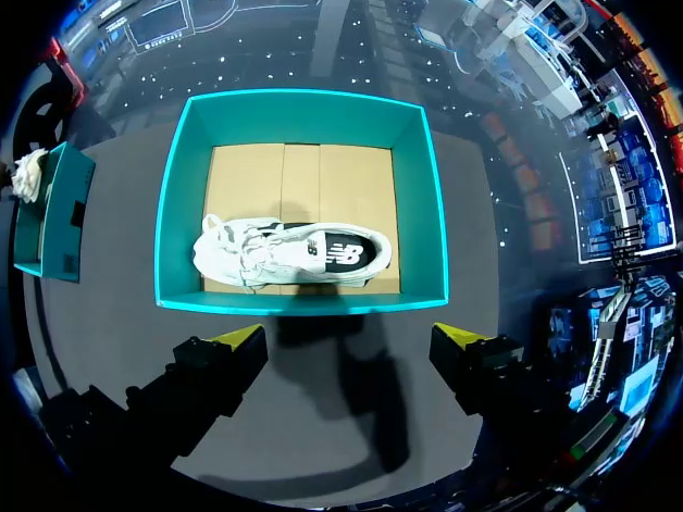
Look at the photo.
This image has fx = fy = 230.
Prompt: In this picture, how far from the camera is the spot at (x=321, y=262)?
[a] 0.618 meters
[b] 0.281 meters
Response: b

Prompt: quick q: the spot at (x=395, y=320) farther from cam than the spot at (x=343, y=301)?
[a] Yes
[b] No
Response: a

Prompt: Estimate the distance from the camera to the spot at (x=177, y=265).
[a] 0.095 meters
[b] 0.262 meters
[c] 0.157 meters
Response: b

Prompt: Depth to the spot at (x=232, y=133), please.
[a] 0.196 meters
[b] 0.557 meters
[c] 0.330 meters
[d] 0.939 meters
Response: c

Prompt: How far would I have to move to get from the spot at (x=489, y=99) to the spot at (x=343, y=301) in a straight line?
[a] 0.829 meters
[b] 0.286 meters
[c] 0.487 meters
[d] 1.410 meters
Response: a

